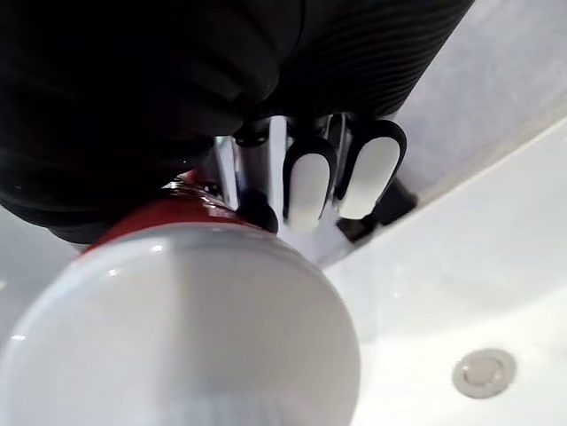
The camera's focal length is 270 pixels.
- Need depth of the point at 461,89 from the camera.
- roughly 35.2 centimetres
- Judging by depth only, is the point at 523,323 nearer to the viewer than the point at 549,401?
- nope
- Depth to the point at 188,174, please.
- roughly 10.3 centimetres
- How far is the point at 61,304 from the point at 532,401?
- roughly 29.2 centimetres
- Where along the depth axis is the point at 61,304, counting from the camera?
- roughly 4.7 centimetres
